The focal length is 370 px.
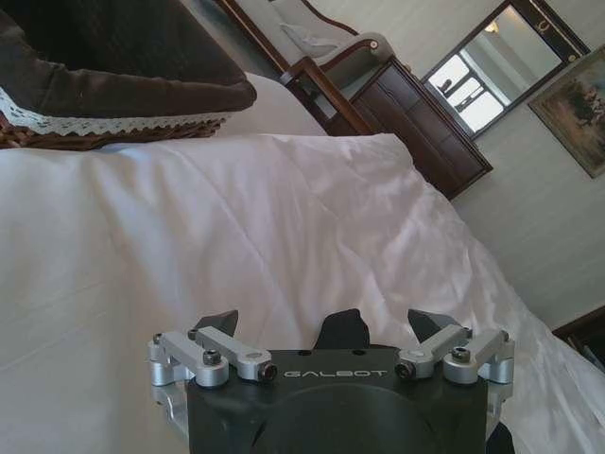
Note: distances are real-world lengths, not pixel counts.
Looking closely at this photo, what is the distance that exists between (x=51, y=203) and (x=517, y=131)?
11.655ft

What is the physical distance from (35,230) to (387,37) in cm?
358.3

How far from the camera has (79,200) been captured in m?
0.209

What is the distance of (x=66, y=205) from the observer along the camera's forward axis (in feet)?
0.656

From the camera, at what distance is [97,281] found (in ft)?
0.620

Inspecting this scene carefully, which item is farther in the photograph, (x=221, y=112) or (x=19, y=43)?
(x=221, y=112)

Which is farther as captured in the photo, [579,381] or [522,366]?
[579,381]

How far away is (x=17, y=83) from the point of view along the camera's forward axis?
23.4cm

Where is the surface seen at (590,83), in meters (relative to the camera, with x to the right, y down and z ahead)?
(2.186, -1.129, 2.823)

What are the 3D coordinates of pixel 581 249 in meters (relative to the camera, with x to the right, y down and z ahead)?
(2.344, 0.147, 3.118)

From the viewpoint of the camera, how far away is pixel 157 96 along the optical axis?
32.6 cm

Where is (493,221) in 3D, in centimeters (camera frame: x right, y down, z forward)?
(169.4, -8.9, 330.8)

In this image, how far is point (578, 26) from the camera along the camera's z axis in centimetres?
277.6

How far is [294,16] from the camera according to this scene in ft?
10.725

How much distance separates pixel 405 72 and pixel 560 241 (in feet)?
6.399

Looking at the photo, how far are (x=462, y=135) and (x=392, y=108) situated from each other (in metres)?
0.571

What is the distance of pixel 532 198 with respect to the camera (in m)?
3.158

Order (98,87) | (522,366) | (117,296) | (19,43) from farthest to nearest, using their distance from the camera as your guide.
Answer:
(522,366), (98,87), (19,43), (117,296)

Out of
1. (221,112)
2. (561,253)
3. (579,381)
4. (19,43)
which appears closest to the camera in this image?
(19,43)

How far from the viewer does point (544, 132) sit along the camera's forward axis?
3.014 meters

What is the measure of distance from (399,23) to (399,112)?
0.878 metres

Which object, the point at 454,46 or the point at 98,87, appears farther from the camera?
the point at 454,46

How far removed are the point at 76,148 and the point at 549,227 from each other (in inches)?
144.13
